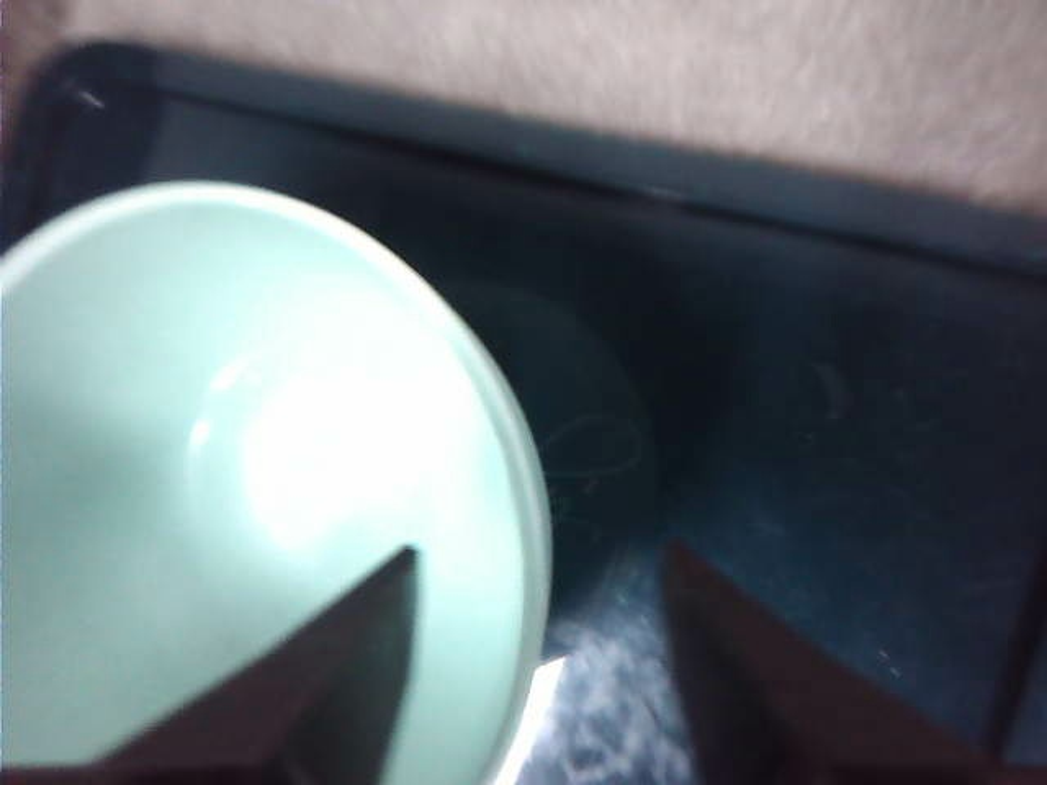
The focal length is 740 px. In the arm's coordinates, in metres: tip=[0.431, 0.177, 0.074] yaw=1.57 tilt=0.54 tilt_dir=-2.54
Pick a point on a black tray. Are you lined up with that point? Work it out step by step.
Black tray: at (776, 367)
Going straight down, the gripper lands at: (542, 567)
Offset right in the picture ~ 0.037 m
Offset up in the picture ~ 0.036 m
Picture right, in the arm's axes = (cos(yaw), sin(yaw)) = (cos(1.57), sin(1.57)) = (0.001, 1.000)
Picture up, in the arm's axes = (-sin(yaw), cos(yaw)) = (-1.000, 0.001)
Move = offset right * picture right + offset up * picture up = 0.037 * (0.001, 1.000) + 0.036 * (-1.000, 0.001) = (-0.036, 0.037) m
Target = tip + move = (0.431, 0.177) + (-0.036, 0.037) = (0.395, 0.214) m
Length of the move = sqrt((-0.036)**2 + 0.037**2) = 0.052 m
Lined up (within 0.02 m)? 0.052 >= 0.02, so no
